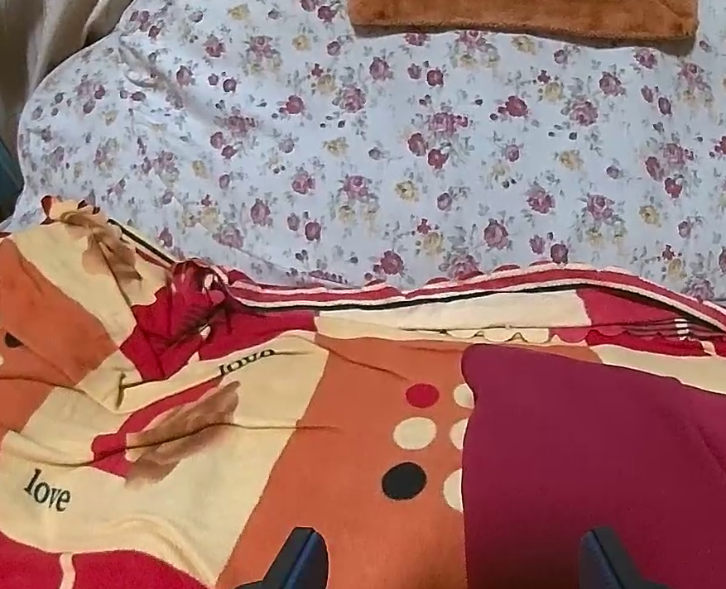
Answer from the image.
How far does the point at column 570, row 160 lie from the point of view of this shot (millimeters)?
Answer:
494 millimeters
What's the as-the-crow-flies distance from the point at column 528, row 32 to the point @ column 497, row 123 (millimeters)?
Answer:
122 millimeters
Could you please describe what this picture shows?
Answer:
A gripper's dark fingertips are seen above a bed-like surface with a pale floral sheet, a colourful patterned blanket, a plain dark red cloth item and a fuzzy brown item at the top edge.
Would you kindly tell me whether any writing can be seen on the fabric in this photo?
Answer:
Yes, there is writing.
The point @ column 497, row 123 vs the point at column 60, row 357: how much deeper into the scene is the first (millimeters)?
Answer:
86 millimeters
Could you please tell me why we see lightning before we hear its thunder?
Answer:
Light travels through air much faster than sound does.
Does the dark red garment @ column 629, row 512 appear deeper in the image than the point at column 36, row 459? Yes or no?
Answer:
no
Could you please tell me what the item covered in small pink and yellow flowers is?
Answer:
It looks like a bed sheet or a similar fabric cover.
